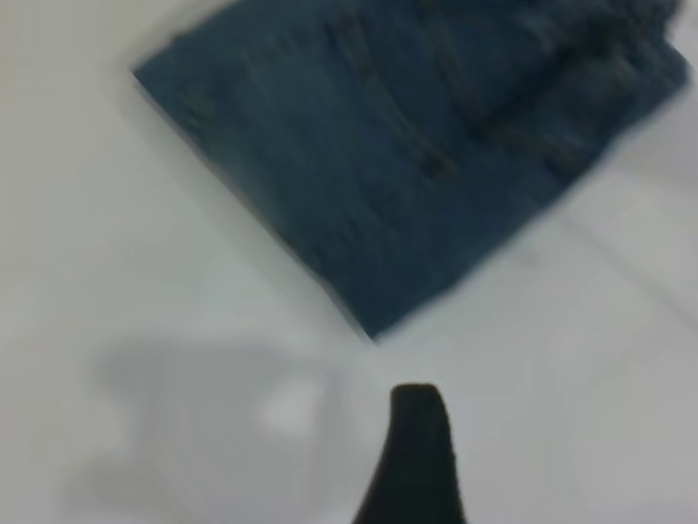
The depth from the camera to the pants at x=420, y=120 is 18 in.
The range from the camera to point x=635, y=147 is 20 in.
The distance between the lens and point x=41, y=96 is 19 in.
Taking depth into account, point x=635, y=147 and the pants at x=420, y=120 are 6 in apart.
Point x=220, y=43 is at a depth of 18 in.
